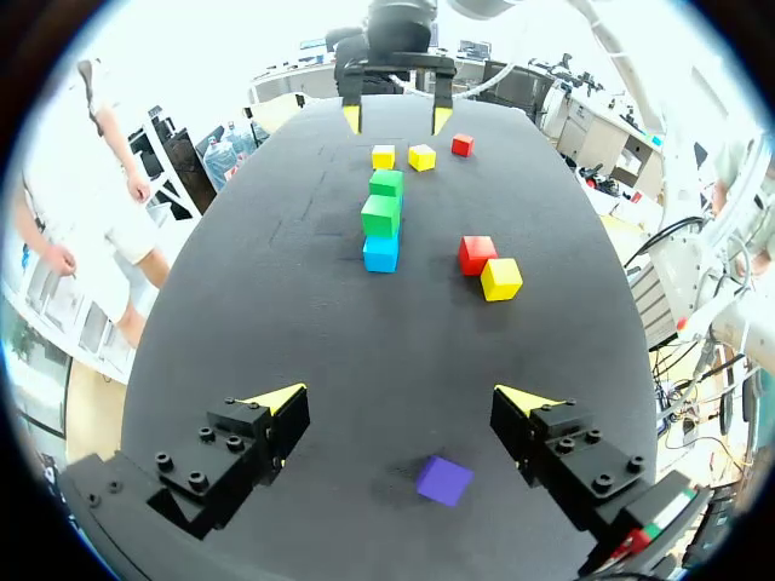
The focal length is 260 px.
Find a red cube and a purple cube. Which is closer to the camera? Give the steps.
Red cube: at (477, 248), depth: about 24.1 cm
Purple cube: at (442, 481), depth: about 13.9 cm
Compare the depths: 13.9 < 24.1
Answer: purple cube
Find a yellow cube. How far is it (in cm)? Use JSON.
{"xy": [501, 279], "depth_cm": 22.2}
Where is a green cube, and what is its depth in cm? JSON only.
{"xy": [380, 214], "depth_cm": 22.4}
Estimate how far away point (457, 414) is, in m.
0.190
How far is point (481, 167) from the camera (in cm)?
37.3
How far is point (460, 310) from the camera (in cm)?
24.0
